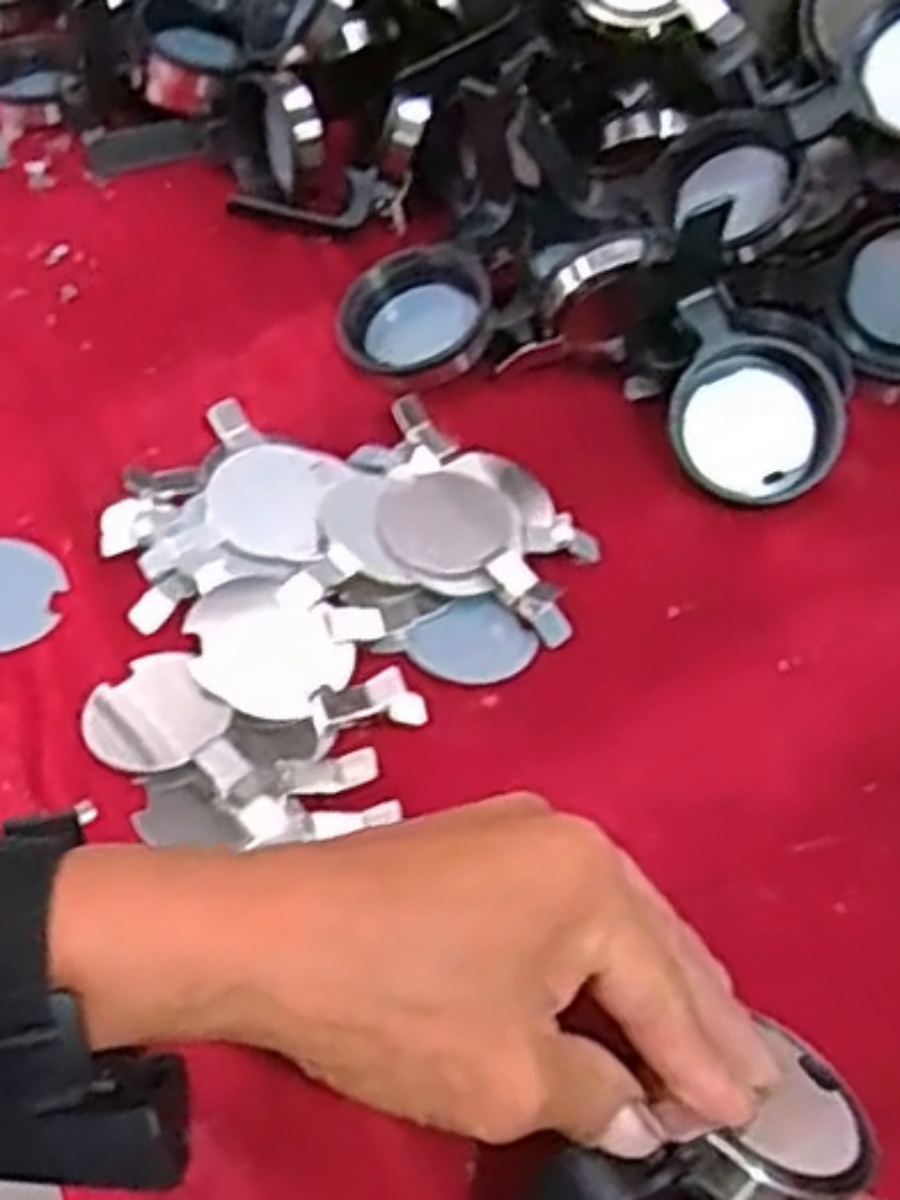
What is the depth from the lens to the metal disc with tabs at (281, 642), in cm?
49.7
